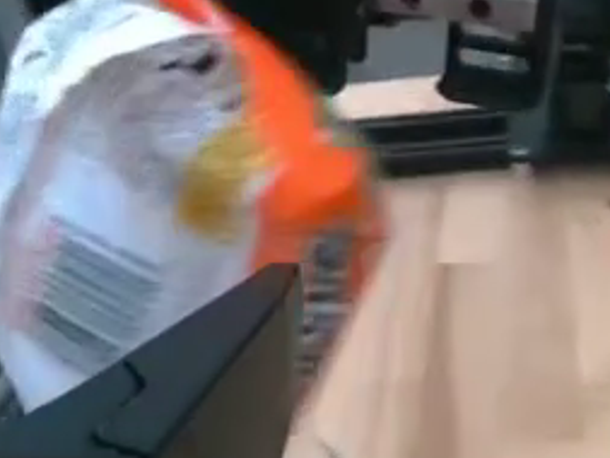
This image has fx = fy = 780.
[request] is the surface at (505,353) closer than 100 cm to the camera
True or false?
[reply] true
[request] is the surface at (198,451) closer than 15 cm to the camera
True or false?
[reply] true
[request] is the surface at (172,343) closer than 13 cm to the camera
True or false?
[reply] true
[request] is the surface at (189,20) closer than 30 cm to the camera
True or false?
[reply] true
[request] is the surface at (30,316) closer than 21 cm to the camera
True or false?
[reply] true
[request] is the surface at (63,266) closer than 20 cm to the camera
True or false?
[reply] true
